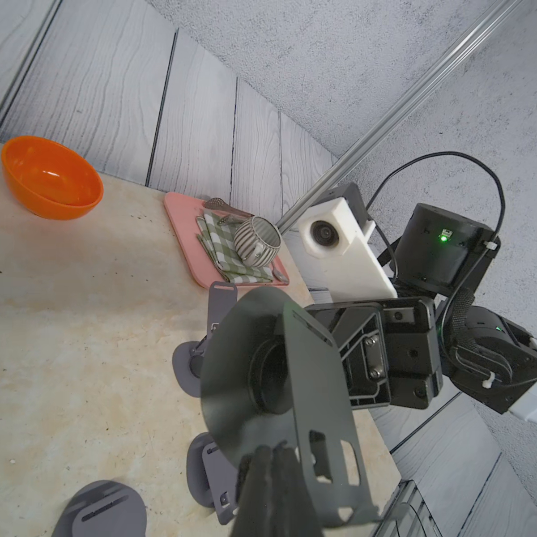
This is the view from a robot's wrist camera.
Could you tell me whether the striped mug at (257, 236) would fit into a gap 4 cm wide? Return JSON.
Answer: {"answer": false}
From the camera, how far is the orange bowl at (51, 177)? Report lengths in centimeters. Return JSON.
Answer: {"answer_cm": 41.5}
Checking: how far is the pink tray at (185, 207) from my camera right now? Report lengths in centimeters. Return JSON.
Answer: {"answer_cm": 63.2}
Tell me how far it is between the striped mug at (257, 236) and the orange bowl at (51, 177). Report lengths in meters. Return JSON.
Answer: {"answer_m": 0.349}
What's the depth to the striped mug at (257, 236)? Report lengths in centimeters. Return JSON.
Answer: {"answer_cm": 61.9}
